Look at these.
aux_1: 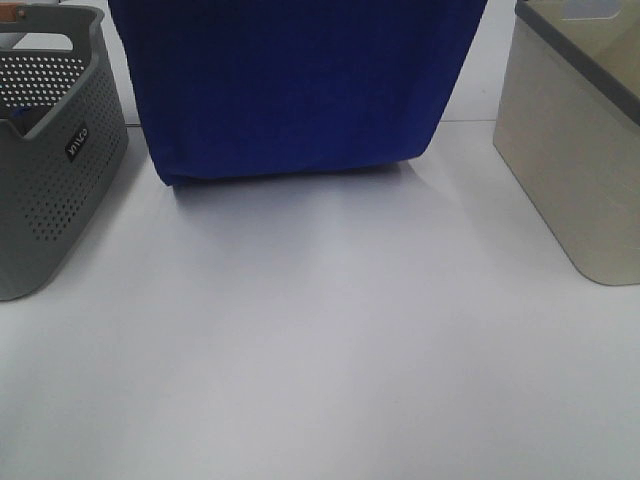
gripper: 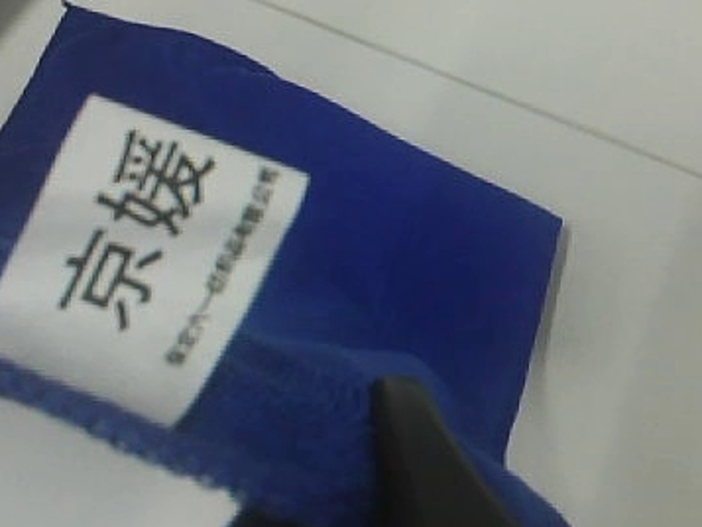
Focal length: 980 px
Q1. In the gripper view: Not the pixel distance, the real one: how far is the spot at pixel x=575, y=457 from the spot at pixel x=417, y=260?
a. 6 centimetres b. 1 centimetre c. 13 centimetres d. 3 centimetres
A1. c

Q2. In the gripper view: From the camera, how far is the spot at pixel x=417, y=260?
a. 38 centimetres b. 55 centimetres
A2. b

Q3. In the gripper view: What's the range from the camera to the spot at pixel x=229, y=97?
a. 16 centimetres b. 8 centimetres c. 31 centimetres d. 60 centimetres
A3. d

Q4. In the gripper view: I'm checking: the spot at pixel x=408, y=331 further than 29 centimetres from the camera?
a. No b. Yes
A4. b

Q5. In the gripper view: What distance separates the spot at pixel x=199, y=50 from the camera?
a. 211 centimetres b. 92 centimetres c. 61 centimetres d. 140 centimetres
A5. c

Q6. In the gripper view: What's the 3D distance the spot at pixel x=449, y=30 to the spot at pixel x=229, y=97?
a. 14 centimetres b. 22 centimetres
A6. a

